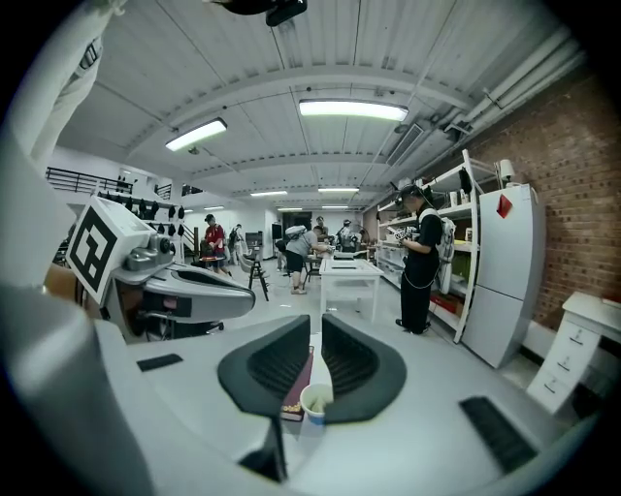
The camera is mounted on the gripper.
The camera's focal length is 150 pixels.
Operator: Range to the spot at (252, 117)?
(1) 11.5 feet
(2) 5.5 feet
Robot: 2
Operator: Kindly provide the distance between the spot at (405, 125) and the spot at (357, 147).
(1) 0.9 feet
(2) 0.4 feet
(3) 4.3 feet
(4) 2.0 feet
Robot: 3
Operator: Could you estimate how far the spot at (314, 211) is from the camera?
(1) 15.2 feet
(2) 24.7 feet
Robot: 1
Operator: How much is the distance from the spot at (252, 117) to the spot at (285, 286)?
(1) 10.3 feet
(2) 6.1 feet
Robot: 1
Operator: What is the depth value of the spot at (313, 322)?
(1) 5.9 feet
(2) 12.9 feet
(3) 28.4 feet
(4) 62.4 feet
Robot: 1
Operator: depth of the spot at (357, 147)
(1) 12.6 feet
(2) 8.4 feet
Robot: 2
